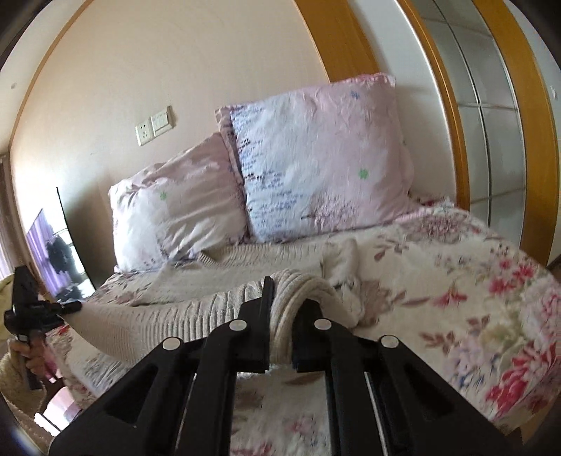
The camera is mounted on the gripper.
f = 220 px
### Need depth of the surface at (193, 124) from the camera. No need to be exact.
23 inches

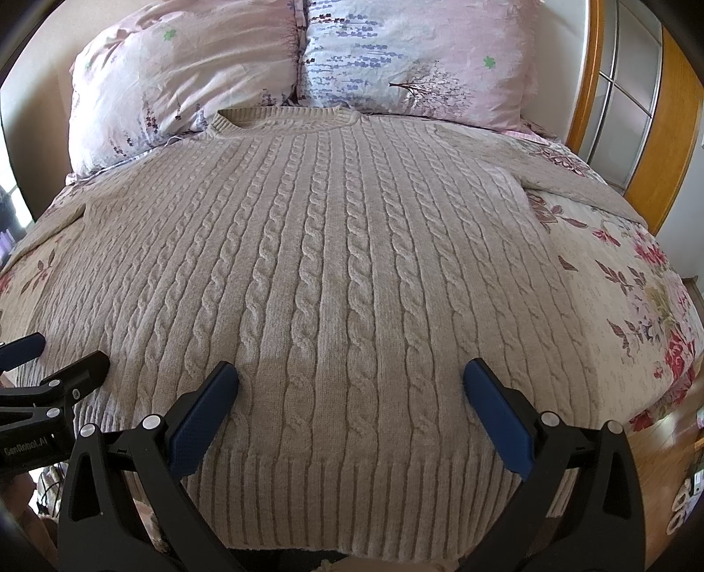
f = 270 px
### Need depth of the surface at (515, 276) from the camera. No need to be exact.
6 inches

